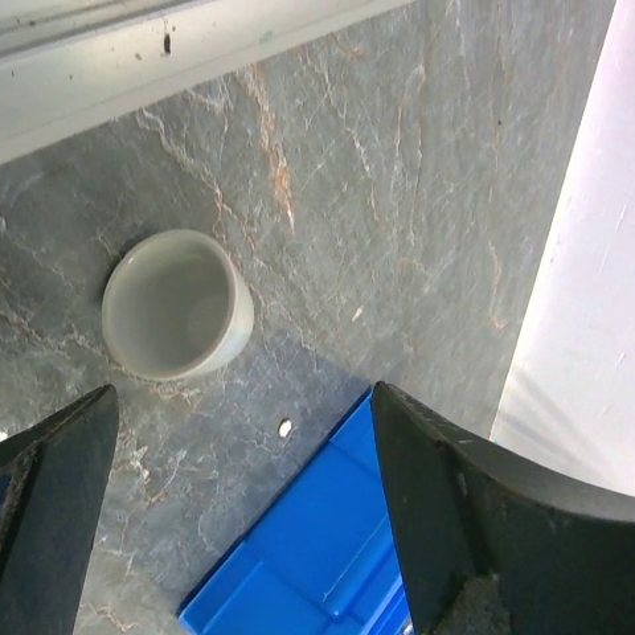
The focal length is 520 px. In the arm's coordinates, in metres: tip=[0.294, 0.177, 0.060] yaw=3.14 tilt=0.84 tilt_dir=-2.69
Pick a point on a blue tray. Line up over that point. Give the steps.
Blue tray: at (315, 568)
Going straight down, the gripper lands at: (217, 367)
Error right in the image ≈ 0.060 m
Error up in the image ≈ -0.166 m
Image right, in the arm's axes = (cos(yaw), sin(yaw)) = (cos(3.14), sin(3.14)) = (-1.000, 0.002)
Image up, in the arm's axes = (-sin(yaw), cos(yaw)) = (-0.002, -1.000)
Move = error right · image right + error up · image up = 0.060 · (-1.000, 0.002) + (-0.166) · (-0.002, -1.000) = (-0.060, 0.166) m
Target = tip + move = (0.294, 0.177) + (-0.060, 0.166) = (0.234, 0.343) m
Length of the move = √((-0.060)² + 0.166²) = 0.177 m
Lined up to begin with (within 0.02 m)? 0.177 ≥ 0.02, so no
